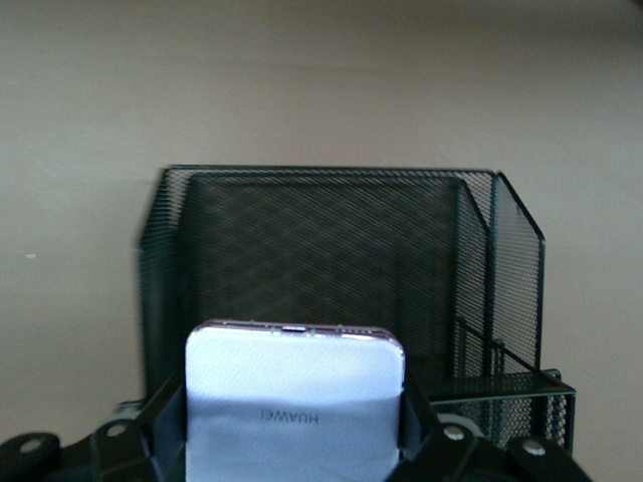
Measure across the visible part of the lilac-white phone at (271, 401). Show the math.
Real size ≈ 7.2 cm
Opposite edges: (186, 401), (401, 401)
Size in the image = 401 − 186 = 215 px
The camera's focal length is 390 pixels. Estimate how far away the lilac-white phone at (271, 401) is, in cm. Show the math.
Distance from the camera = focal length × real size / size in the image = 390 × 7.2 / 215 = 13.1 cm
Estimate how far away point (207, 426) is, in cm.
13.1
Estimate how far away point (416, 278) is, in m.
0.36
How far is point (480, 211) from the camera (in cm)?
32.0
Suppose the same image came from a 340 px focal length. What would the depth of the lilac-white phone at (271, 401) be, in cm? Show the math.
Distance from the camera = focal length × real size / size in the image = 340 × 7.2 / 215 = 11.4 cm
